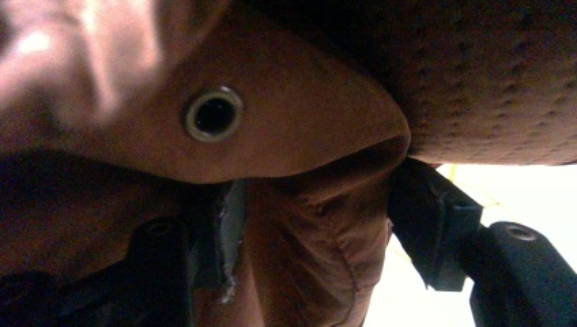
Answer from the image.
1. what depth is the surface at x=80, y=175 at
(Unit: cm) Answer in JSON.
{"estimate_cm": 7}
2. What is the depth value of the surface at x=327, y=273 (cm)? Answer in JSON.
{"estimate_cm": 10}
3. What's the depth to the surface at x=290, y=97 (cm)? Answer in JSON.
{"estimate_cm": 7}
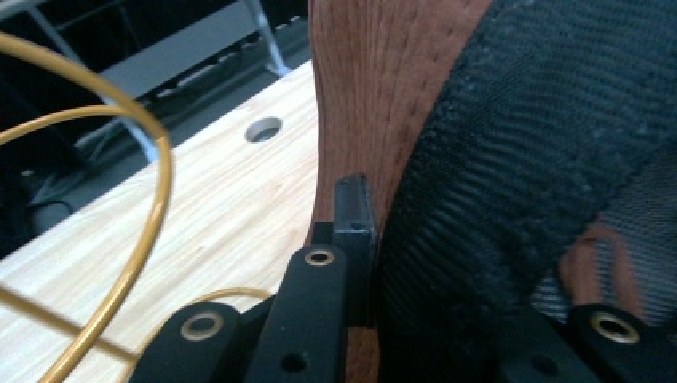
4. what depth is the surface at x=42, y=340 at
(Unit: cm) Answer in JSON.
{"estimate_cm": 31}
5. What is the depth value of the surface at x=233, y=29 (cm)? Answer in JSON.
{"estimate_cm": 169}
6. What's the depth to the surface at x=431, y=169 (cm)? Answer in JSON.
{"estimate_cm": 7}
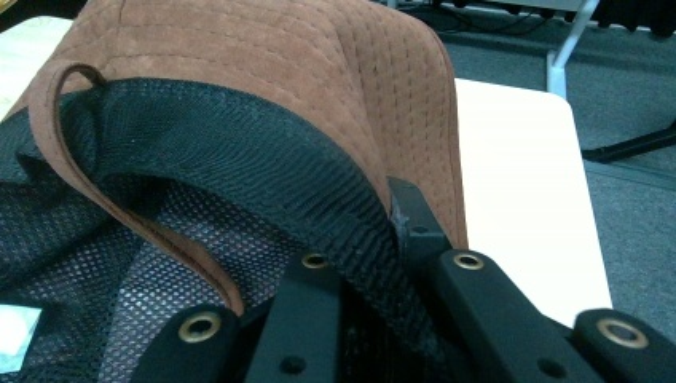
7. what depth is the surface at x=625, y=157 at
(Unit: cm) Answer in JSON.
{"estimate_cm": 111}
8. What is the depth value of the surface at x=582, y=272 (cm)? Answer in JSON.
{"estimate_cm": 27}
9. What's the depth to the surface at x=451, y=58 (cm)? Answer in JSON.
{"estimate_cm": 159}
